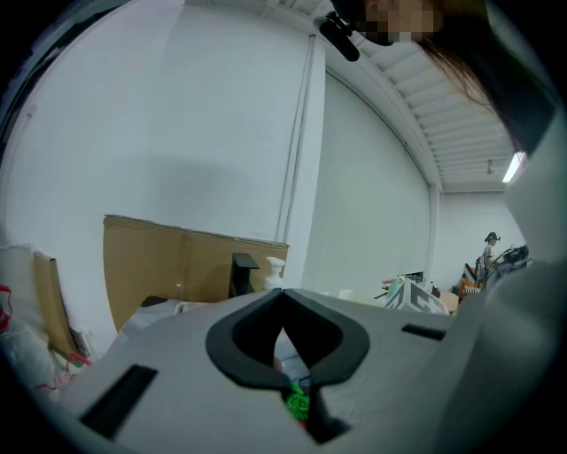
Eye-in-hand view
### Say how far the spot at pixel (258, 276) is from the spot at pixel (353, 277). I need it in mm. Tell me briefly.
878 mm or so.

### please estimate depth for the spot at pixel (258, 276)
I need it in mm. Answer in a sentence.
It's about 405 mm away.

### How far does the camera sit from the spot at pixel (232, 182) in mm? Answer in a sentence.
It's about 404 mm away.

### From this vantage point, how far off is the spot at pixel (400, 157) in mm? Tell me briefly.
1360 mm or so.

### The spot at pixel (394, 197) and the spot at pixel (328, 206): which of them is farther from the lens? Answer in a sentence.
The spot at pixel (394, 197), it's more distant.

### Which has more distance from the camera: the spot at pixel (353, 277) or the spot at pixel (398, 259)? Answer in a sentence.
The spot at pixel (398, 259) is further.

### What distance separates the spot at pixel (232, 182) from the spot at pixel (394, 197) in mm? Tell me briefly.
roughly 1639 mm

